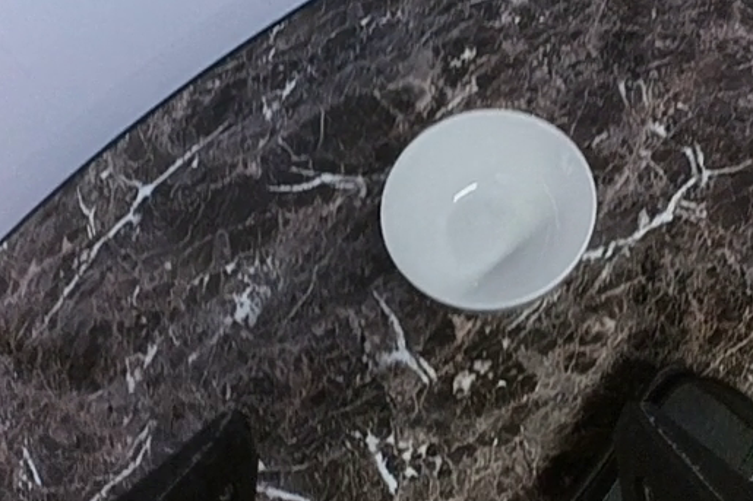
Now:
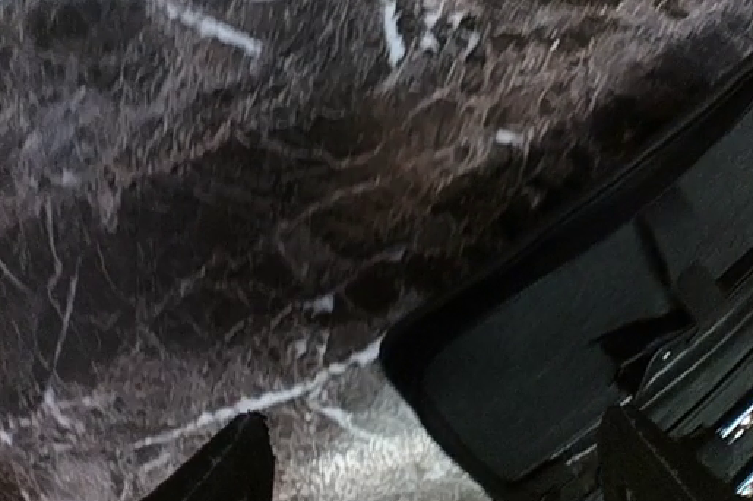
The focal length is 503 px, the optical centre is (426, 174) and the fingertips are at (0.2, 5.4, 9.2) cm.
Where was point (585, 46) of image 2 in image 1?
[517, 433]
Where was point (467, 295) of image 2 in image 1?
out of view
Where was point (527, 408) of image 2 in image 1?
out of view
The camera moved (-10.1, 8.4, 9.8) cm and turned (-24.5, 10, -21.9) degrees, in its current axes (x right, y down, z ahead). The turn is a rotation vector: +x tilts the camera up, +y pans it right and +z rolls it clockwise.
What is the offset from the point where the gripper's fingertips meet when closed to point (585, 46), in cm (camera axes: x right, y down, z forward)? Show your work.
In image 1: (517, 433)
Lens distortion: significant, but it mostly cancels in the depth
Corrected for the turn = (517, 433) rotated by (24.5, -10, 21.9) degrees = (371, 199)
Disparity in x = 371 - 585 = -214 px
Pixels from centre = 371 - 426 = -55 px
Depth = (focal length × move right - pixels from centre × move ahead) / disparity = (503 × (-10.1) - (-55) × 9.8) / (-214) = (-5080.3 - (-539)) / (-214) = -4541.3 / (-214) = 21.2 cm
Right of the camera ≈ 7.1 cm
Down from the camera ≈ -5.7 cm
From the fingertips = (right, down, depth) - fingertips = (7.1, -5.7, 21.2) - (0.2, 5.4, 9.2) = (6.9, -11.1, 12.0) cm
Between the fingers? no
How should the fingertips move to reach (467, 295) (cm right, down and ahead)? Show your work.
In image 1: out of view, so can't triangulate
Depth by eye ≈ 16.5 cm
Right of the camera = (x - centre x) × depth / focal length = (467 - 426) × 16.5 / 503 = 1.3 cm
Down from the camera = (y - centre y) × depth / focal length = (295 - 174) × 16.5 / 503 = 4.0 cm
From the fingertips = (right, down, depth) - fingertips = (1.3, 4.0, 16.5) - (0.2, 5.4, 9.2) = (1.1, -1.4, 7.3) cm
Between the fingers? no
